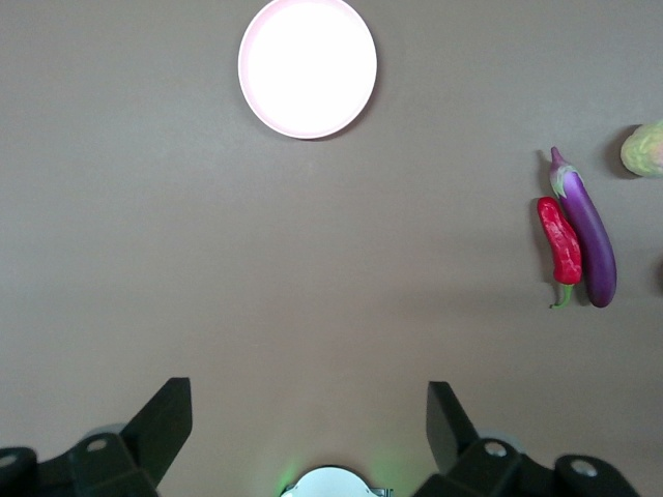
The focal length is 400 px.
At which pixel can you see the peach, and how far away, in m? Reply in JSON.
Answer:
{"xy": [644, 148], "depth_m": 0.531}

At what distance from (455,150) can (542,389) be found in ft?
1.367

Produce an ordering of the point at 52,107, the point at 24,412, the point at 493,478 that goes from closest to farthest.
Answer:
the point at 493,478, the point at 52,107, the point at 24,412

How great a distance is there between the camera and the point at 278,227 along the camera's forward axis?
638 millimetres

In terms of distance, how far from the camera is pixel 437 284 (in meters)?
0.637

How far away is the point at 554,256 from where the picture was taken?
59.3cm

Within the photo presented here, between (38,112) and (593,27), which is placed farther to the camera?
(38,112)

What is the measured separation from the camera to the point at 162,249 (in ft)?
2.161

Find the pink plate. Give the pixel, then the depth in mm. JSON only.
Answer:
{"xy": [308, 67], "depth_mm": 583}

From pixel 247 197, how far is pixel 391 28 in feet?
1.069

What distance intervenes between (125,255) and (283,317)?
28.2cm

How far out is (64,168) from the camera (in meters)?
0.644

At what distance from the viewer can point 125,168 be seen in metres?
0.638

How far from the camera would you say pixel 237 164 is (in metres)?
0.624

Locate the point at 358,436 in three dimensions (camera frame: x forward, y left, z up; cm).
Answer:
(69.7, -4.2, -32.0)

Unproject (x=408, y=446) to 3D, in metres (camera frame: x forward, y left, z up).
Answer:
(0.694, -0.128, -0.337)

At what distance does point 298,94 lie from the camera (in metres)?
0.591

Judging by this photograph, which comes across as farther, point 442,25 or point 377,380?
point 377,380

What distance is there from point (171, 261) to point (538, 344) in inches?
24.15
